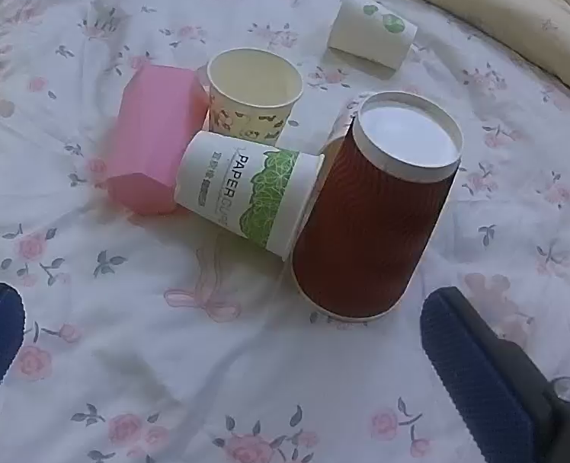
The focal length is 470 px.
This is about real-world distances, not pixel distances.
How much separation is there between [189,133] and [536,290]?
289 mm

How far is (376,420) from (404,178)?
14.3 cm

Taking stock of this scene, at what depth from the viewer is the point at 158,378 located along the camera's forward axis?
25.0 centimetres

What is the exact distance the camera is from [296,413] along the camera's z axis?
10.04 inches

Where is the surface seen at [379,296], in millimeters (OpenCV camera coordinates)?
(58, 41, 286)

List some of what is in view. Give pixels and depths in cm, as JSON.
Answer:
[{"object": "bed", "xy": [219, 428], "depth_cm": 24.1}, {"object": "pink box", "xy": [154, 138], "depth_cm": 29.1}, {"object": "cream cup", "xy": [253, 93], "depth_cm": 31.5}, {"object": "green-printed cup", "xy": [249, 192], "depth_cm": 27.7}, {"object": "red cup", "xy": [375, 218], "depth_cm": 23.9}]

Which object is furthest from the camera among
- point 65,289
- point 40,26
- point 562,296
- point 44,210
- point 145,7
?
point 145,7

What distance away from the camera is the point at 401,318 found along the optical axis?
0.31 m

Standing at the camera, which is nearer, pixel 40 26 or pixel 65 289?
pixel 65 289

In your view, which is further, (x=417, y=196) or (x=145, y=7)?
(x=145, y=7)

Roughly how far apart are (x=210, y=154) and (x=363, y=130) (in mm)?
103

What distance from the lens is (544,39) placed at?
1.545 feet

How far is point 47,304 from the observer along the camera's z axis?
0.26 metres

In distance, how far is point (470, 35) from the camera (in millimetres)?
516

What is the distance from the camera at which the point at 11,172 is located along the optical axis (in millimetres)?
296

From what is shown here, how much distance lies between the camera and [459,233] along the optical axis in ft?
1.17

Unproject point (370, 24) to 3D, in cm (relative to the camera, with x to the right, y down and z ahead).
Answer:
(9.1, -20.3, 43.3)

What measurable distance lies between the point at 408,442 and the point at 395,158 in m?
0.17
